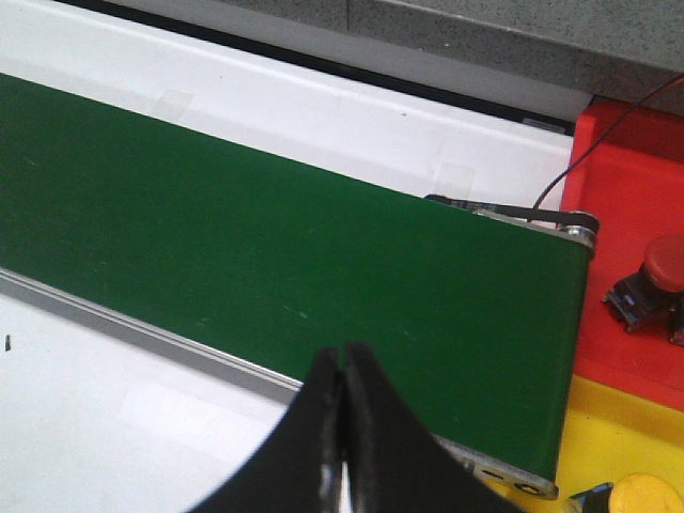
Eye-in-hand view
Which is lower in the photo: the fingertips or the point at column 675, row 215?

the fingertips

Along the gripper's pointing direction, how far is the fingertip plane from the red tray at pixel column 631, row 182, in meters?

~0.346 meters

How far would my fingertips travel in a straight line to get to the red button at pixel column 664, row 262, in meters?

~0.291 meters

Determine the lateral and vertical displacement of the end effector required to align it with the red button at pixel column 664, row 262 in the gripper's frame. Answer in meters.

right: 0.197 meters, down: 0.055 meters

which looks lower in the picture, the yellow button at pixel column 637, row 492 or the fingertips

the yellow button at pixel column 637, row 492

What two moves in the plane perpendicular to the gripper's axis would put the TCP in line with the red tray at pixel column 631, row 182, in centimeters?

right: 24.4 centimeters, down: 3.8 centimeters

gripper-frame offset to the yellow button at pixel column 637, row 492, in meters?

right: 0.143 meters, down: 0.135 meters, forward: 0.105 meters

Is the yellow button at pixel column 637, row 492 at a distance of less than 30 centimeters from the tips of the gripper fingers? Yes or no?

yes

